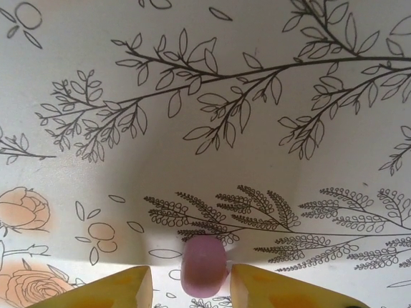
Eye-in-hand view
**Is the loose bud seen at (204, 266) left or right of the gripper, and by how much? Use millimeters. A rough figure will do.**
right by 4

